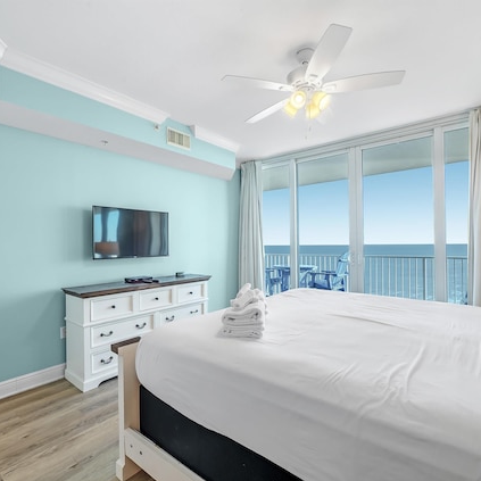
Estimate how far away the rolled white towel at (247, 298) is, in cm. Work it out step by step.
Edges: (230, 302), (265, 302)
Real span ≈ 20.7 cm
Span in pixels = 265 − 230 = 35 px
Focal length ≈ 290 px
Distance from the camera = focal length × real span ÷ span in pixels = 290 × 20.7 ÷ 35 = 171.5 cm
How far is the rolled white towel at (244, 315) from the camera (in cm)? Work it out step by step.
Edges: (221, 317), (266, 312)
Real span ≈ 23.4 cm
Span in pixels = √((266 − 221)² + (317 − 312)²) = 45 px
Distance from the camera = focal length × real span ÷ span in pixels = 290 × 23.4 ÷ 45 = 150.8 cm
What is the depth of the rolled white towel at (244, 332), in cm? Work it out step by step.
Edges: (219, 331), (263, 333)
Real span ≈ 22.3 cm
Span in pixels = √((263 − 219)² + (333 − 331)²) = 44 px
Distance from the camera = focal length × real span ÷ span in pixels = 290 × 22.3 ÷ 44 = 147.0 cm
